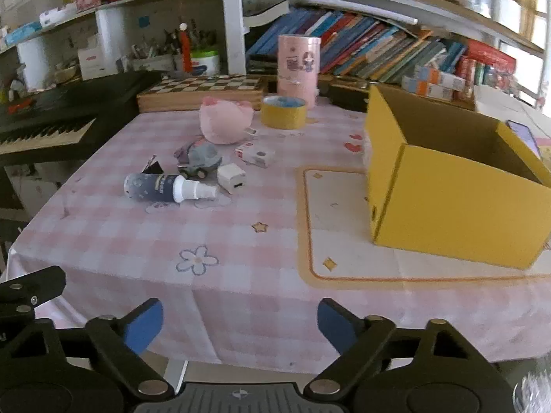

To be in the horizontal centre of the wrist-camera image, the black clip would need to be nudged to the right.
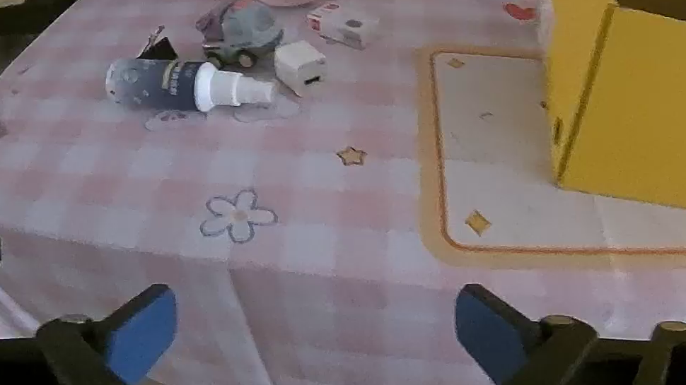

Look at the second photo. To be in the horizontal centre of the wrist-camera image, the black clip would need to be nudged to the right.
